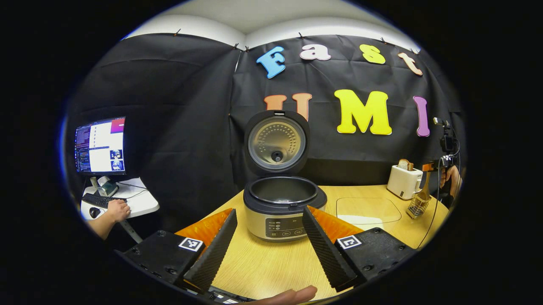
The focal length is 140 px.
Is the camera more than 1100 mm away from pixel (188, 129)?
no
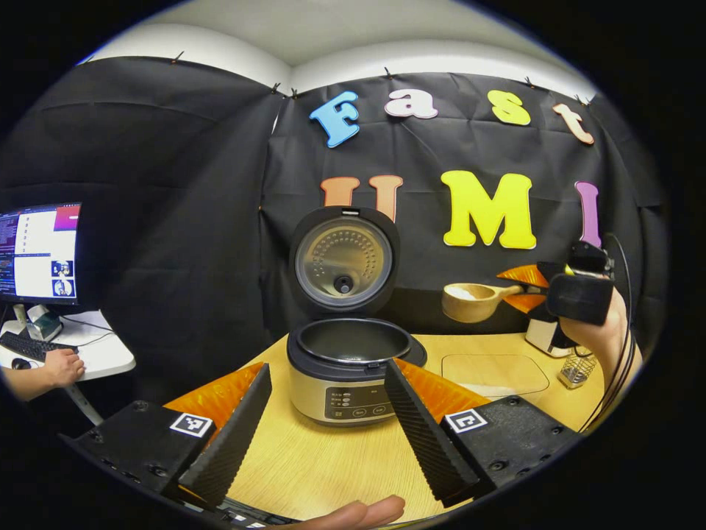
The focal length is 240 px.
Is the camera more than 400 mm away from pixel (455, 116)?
yes
